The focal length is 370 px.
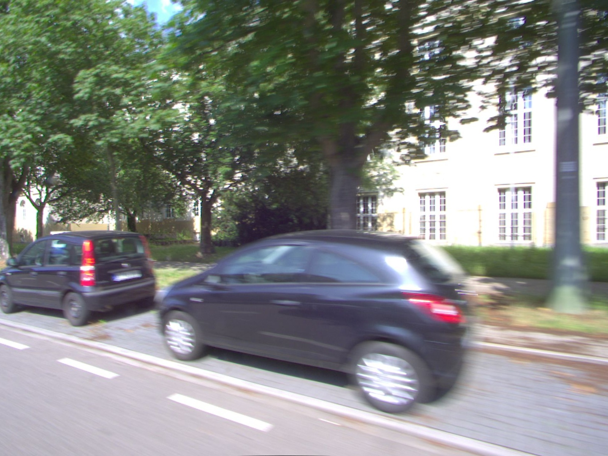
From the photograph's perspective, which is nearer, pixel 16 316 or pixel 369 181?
pixel 16 316

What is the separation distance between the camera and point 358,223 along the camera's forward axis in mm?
8082

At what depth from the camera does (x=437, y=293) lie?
127 inches

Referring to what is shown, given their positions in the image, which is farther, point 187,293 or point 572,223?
point 572,223

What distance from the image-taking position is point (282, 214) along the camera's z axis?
22.9m

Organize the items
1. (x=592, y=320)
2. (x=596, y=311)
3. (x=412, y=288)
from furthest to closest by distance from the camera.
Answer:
(x=596, y=311) → (x=592, y=320) → (x=412, y=288)

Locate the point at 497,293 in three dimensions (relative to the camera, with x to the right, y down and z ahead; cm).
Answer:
(403, 131, 802)

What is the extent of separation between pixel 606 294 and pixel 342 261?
687 cm

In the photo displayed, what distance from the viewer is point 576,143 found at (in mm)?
5936

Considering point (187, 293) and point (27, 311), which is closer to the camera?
point (187, 293)

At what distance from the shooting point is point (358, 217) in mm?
8226

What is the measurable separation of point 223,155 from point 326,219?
10664mm

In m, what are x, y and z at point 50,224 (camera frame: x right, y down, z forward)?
(-25.75, -0.37, 36.54)

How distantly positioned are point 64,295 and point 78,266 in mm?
646

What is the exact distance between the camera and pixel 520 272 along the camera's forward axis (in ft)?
31.9

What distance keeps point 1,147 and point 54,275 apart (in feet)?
15.8

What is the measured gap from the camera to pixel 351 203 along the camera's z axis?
7.95 meters

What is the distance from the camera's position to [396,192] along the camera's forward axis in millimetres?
20692

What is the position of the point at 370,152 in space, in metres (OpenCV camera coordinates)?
(1.36, -1.49, 7.83)

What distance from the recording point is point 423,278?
3226 mm

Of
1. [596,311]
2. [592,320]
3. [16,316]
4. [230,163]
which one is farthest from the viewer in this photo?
[230,163]

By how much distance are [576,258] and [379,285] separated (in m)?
4.35

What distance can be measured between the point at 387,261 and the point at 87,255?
505cm
